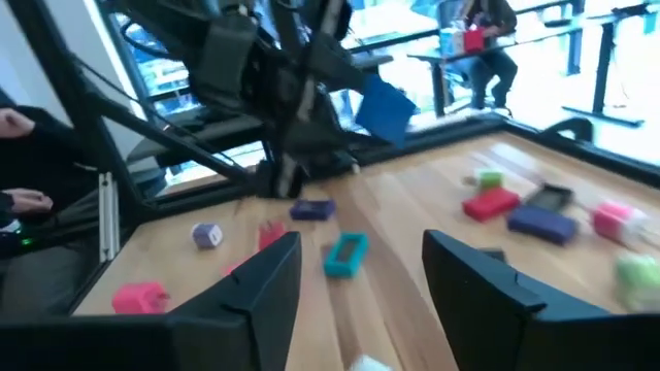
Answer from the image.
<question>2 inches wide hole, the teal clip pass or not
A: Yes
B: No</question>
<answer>A</answer>
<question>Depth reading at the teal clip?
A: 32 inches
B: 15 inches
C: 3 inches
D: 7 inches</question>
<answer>B</answer>
